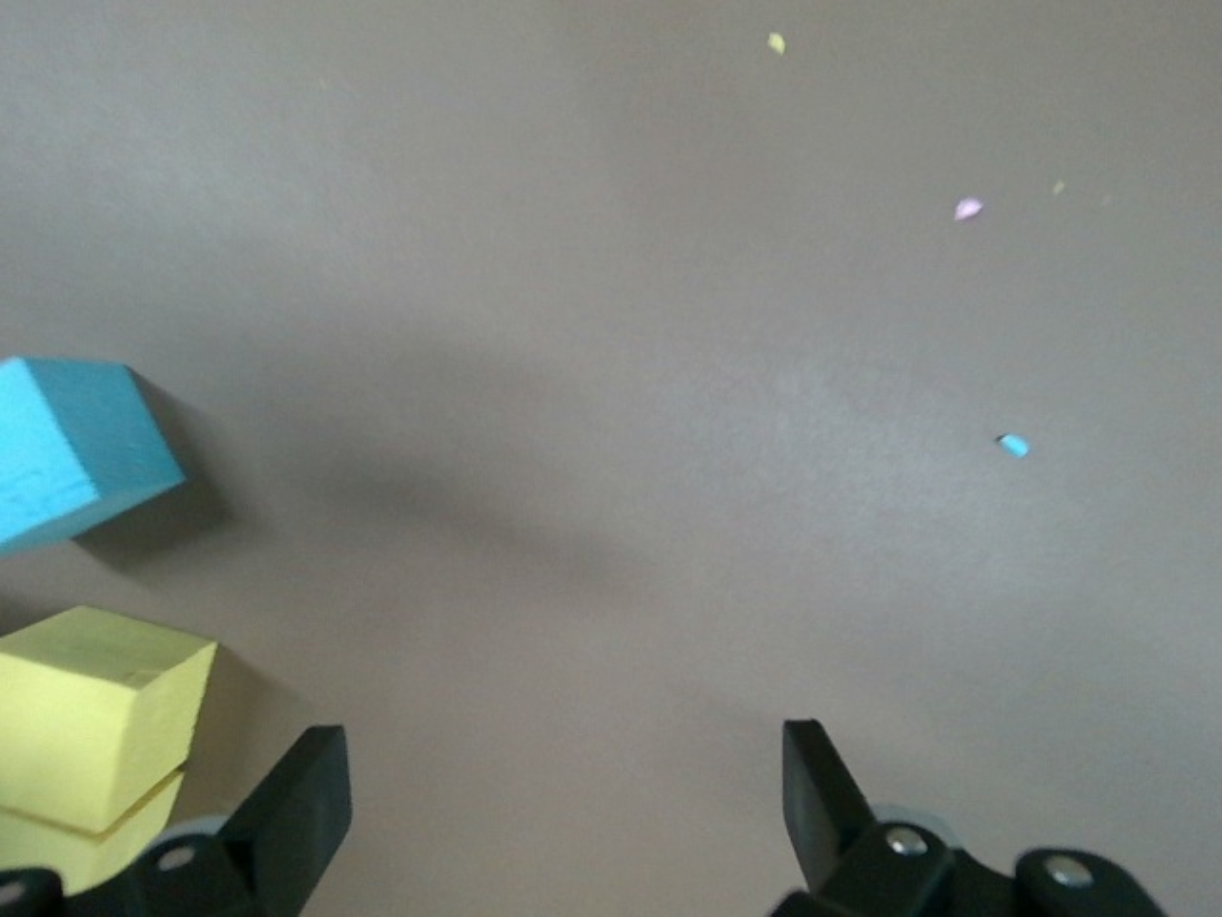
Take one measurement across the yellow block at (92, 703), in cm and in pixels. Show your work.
Actual size ≈ 8.5 cm
Edge pixels: (60, 823), (116, 614)
Size in the image = √((116 - 60)² + (823 - 614)²) = 216 px
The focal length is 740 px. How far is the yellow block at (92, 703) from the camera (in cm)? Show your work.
Distance = focal length × actual size / size in the image = 740 × 8.5 / 216 = 29.1 cm
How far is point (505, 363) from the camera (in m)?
0.33
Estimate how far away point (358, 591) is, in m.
0.34
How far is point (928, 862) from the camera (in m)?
0.10
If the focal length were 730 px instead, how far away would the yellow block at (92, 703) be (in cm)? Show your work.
Distance = focal length × actual size / size in the image = 730 × 8.5 / 216 = 28.7 cm
